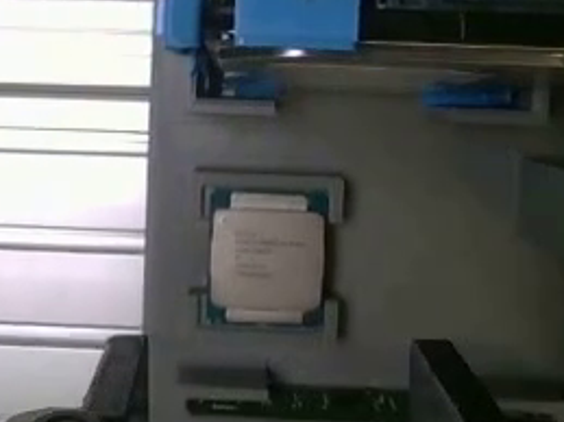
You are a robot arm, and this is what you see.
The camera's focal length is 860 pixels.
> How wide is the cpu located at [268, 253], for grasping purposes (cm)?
I'd put it at 4 cm.
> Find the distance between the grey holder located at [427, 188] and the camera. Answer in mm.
Its depth is about 331 mm.
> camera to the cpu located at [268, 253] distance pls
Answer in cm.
About 32 cm.
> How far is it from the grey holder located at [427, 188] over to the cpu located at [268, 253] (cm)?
Straight line: 7 cm.
